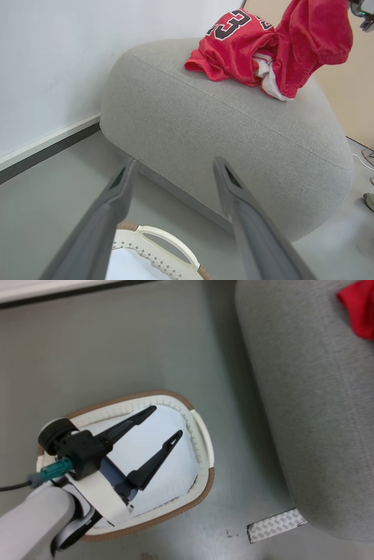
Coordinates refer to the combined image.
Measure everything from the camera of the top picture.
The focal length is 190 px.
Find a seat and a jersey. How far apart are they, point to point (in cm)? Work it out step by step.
Seat: at (232, 127), depth: about 34.6 cm
Jersey: at (228, 43), depth: about 34.9 cm
Offset across the image: about 15.9 cm
Depth offset = 34.9 - 34.6 = 0.3 cm
Distance = sqrt(offset across the image^2 + depth offset^2) = sqrt(15.9^2 + 0.3^2) = 15.9 cm
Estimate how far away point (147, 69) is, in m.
0.384
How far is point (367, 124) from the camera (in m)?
1.296
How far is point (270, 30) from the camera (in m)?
0.351
